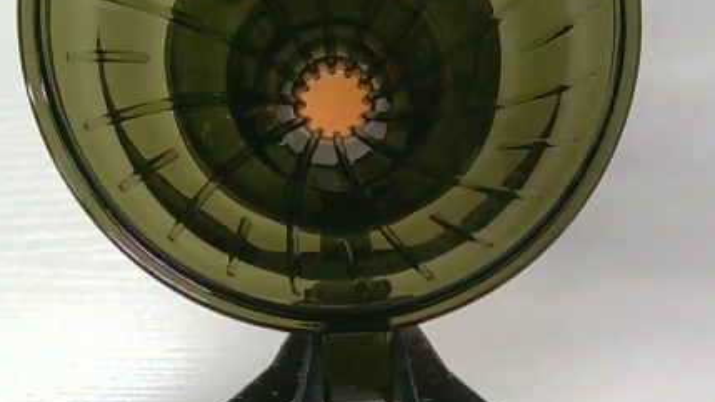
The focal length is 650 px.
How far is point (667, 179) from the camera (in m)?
0.331
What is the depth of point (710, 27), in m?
0.332
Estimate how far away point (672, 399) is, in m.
0.333
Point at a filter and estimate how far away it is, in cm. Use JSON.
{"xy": [332, 77], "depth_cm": 17.7}
